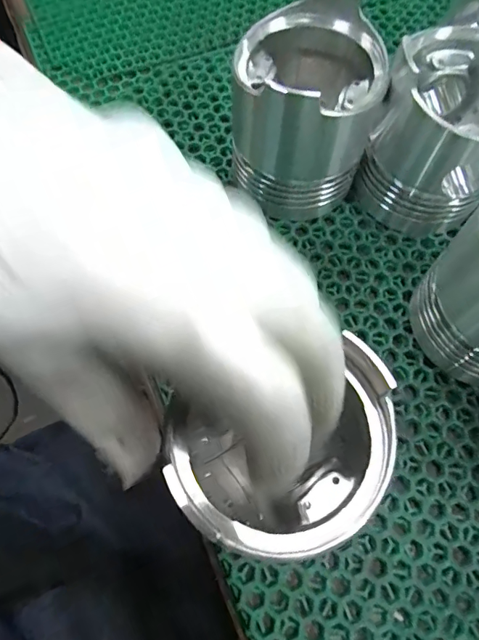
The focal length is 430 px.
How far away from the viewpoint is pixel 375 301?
0.895 feet

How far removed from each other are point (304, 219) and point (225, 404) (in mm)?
216

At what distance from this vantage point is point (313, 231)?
11.48 inches

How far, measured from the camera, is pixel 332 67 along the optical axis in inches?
10.55

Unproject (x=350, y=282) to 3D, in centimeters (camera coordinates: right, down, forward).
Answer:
(7.1, -2.3, 27.8)

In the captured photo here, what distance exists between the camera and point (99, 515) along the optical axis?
0.36 meters

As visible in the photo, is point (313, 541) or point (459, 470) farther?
point (459, 470)

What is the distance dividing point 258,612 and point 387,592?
6.5cm

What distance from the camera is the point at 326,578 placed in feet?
0.69

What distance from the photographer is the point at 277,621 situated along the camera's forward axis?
8.01 inches

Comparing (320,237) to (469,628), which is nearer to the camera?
(469,628)

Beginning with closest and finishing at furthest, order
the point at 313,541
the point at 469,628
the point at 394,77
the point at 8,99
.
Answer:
the point at 8,99 < the point at 313,541 < the point at 469,628 < the point at 394,77

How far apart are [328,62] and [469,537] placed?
280mm

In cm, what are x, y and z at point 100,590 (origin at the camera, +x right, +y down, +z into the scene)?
(-9.7, 18.8, 29.0)

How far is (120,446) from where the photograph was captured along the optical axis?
13.3 centimetres

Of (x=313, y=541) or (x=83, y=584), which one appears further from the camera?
(x=83, y=584)

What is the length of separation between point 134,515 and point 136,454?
0.26 m

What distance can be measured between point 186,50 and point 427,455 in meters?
0.35

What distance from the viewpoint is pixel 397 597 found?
0.21m

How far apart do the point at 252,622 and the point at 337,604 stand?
4.2 centimetres

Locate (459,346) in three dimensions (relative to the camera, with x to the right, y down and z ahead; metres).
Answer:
(0.128, 0.016, 0.252)

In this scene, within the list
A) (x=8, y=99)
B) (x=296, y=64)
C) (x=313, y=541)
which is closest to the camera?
(x=8, y=99)

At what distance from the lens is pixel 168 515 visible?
14.36 inches
